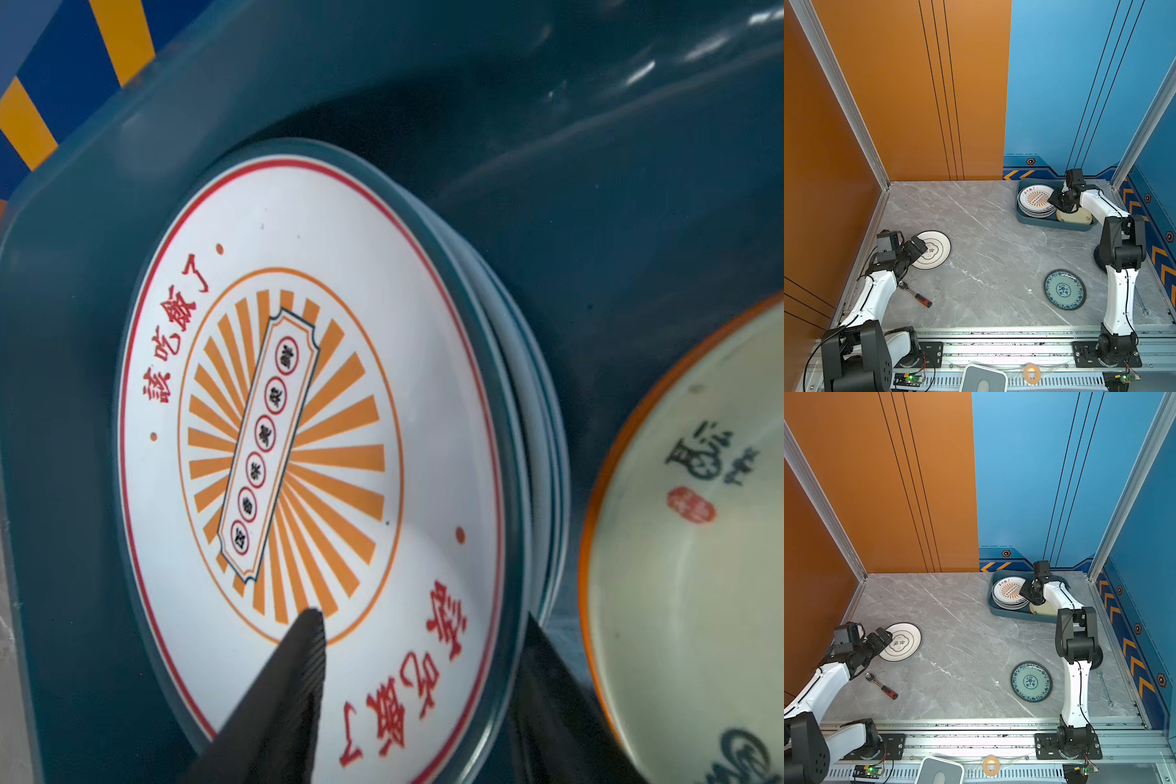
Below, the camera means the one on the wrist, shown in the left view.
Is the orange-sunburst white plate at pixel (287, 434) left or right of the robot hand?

Left

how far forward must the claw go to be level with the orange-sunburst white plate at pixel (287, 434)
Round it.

6 cm

